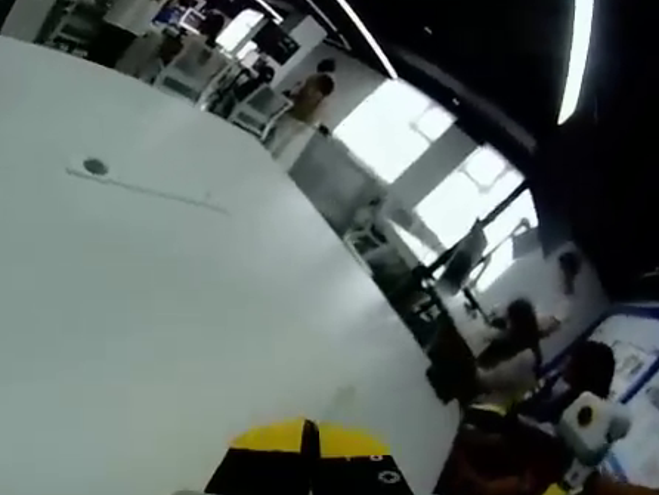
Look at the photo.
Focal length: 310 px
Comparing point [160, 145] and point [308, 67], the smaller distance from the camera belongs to point [160, 145].
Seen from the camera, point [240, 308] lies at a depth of 14.3 inches.
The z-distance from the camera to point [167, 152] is 20.2 inches.
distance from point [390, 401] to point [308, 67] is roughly 276.8 inches
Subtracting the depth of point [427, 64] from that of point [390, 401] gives -137.4 inches.
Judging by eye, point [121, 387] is 7.1 inches from the camera.
